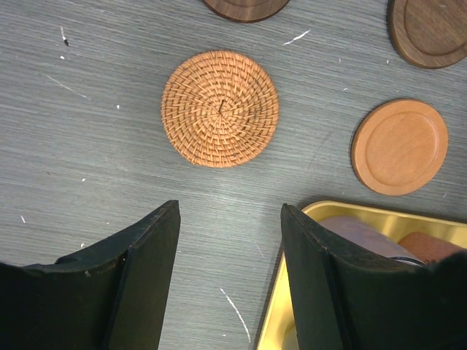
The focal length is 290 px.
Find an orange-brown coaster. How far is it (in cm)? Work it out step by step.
Position in the image: (400, 146)
Endpoints: (363, 183), (435, 110)
Apparent size = √((435 − 363)² + (183 − 110)²) = 103 px
True size ≈ 9.0 cm
Depth = focal length × true size ÷ apparent size = 290 × 9.0 ÷ 103 = 25.3 cm
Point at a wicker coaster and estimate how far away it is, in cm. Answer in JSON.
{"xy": [220, 108], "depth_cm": 23.9}
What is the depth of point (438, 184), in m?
0.28
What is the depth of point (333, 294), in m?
0.07
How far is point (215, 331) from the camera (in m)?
0.31
